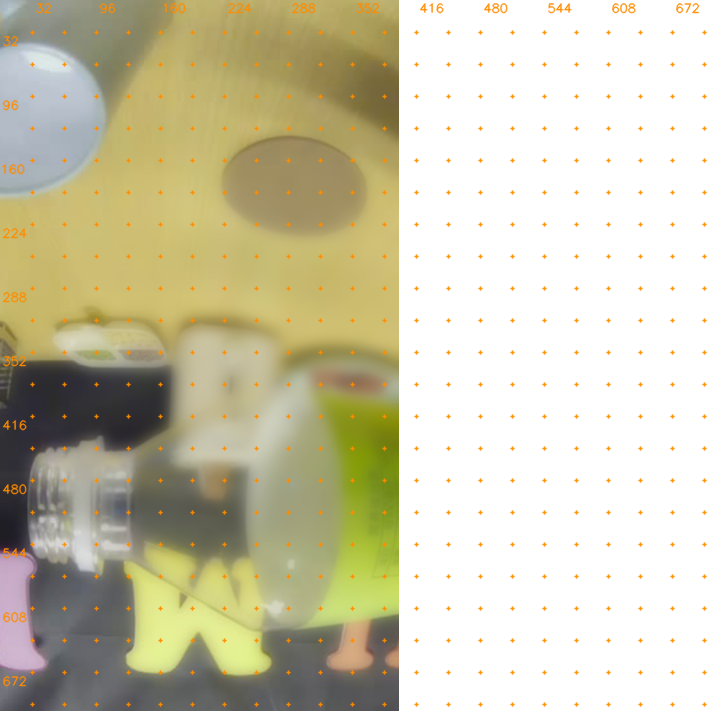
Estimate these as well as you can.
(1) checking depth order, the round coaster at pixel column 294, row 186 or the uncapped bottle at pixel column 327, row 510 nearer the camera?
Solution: the uncapped bottle
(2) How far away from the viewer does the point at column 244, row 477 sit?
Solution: 0.083 m
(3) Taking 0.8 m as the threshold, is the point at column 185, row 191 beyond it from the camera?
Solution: no
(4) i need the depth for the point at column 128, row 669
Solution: 0.650 m
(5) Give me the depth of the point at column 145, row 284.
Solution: 0.517 m
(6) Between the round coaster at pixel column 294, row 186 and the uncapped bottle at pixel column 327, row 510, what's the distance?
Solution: 0.276 m
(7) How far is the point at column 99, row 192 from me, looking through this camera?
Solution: 0.328 m
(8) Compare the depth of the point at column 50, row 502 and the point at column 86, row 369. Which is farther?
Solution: the point at column 86, row 369
